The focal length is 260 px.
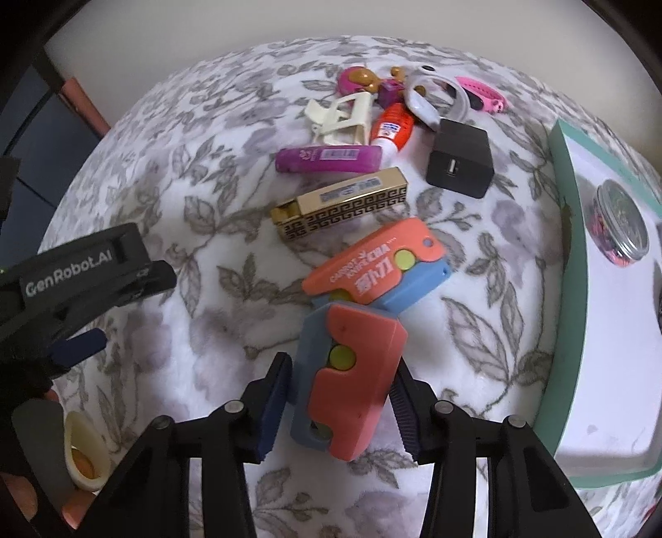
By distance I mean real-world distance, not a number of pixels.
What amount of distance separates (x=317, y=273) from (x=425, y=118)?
0.491 feet

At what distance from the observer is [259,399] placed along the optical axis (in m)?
0.079

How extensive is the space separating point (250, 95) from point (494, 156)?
27.6cm

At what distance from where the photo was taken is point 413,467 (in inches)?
4.15

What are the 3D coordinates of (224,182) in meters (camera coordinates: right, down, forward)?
(-0.092, -0.090, 0.182)

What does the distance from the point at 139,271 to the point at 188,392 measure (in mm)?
98

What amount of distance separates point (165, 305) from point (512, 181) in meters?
0.273

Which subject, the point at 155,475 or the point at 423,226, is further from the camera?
the point at 423,226

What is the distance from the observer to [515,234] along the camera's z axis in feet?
0.439

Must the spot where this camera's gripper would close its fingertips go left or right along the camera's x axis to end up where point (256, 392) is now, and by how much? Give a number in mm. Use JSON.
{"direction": "left", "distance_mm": 29}

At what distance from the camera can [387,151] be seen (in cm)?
15.0

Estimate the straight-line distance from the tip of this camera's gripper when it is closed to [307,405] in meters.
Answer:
0.038

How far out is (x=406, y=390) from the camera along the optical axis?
3.34 inches

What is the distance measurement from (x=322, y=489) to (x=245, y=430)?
0.260ft

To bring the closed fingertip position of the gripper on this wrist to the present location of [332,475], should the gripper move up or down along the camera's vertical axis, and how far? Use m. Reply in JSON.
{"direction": "down", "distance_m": 0.061}

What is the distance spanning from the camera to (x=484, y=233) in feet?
0.451

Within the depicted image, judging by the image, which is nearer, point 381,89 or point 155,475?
point 155,475

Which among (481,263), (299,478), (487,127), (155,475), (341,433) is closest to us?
(155,475)

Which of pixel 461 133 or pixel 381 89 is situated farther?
pixel 381 89

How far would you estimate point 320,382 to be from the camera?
0.093m

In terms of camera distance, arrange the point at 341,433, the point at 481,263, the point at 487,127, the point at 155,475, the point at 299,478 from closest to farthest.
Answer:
the point at 155,475
the point at 341,433
the point at 299,478
the point at 481,263
the point at 487,127

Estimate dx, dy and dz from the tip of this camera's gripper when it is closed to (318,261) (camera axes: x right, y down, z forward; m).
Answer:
(-0.011, -0.054, 0.018)

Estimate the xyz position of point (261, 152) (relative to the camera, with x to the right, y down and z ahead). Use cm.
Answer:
(-6.3, -11.8, 18.6)

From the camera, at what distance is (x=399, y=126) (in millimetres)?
152

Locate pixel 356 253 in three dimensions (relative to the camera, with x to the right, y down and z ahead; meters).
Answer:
(0.010, -0.018, 0.123)

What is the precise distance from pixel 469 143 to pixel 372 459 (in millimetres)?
196

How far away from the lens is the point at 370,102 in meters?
0.153
